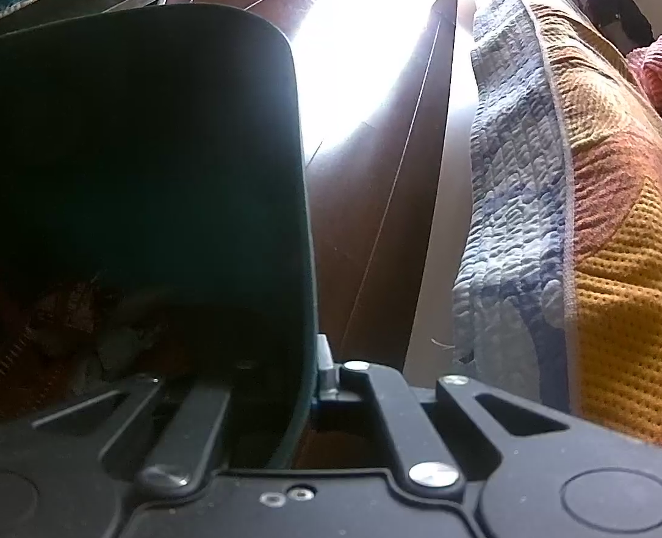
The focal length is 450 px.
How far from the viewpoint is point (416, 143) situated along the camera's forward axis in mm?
857

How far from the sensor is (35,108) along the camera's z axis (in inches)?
7.00

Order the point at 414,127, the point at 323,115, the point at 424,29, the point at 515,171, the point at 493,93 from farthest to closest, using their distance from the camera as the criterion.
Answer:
the point at 424,29 → the point at 414,127 → the point at 323,115 → the point at 493,93 → the point at 515,171

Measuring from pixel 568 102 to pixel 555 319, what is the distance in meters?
0.216

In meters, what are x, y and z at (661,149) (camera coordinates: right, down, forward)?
(0.248, -0.082, 0.264)

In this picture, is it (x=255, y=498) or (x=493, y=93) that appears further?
(x=493, y=93)

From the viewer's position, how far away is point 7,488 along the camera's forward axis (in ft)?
0.145

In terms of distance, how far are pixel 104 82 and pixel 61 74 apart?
2.3cm

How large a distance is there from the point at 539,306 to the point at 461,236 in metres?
0.157

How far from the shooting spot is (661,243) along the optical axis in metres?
0.193

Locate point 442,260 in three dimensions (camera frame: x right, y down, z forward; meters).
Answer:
(0.098, -0.007, 0.394)

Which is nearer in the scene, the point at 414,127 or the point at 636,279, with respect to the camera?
the point at 636,279

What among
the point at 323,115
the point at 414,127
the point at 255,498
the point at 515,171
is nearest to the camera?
the point at 255,498

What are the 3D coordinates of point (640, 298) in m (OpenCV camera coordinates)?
(0.147, 0.016, 0.179)

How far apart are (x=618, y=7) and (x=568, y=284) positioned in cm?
137.5

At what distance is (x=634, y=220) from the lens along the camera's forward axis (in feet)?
0.687

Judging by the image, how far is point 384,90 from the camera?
0.941 meters

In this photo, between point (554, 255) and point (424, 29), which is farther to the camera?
point (424, 29)

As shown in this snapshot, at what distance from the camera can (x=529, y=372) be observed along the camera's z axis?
0.215m

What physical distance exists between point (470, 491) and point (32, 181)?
25.6 centimetres

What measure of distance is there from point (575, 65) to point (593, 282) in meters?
0.279

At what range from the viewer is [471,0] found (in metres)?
0.957

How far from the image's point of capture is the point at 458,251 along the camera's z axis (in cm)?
37.1
